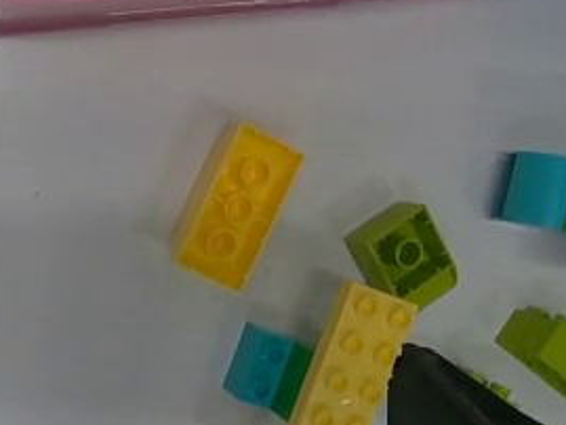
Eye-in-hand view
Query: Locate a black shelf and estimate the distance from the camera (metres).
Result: black shelf not found
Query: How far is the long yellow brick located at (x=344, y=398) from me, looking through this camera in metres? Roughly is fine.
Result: approx. 0.33 m
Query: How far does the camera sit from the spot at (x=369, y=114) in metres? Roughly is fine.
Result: approx. 0.38 m
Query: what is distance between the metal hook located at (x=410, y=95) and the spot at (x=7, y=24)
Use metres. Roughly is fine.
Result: not visible
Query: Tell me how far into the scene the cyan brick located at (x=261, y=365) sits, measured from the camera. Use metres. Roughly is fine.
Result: approx. 0.35 m
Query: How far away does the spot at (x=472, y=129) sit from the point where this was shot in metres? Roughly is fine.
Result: approx. 0.40 m
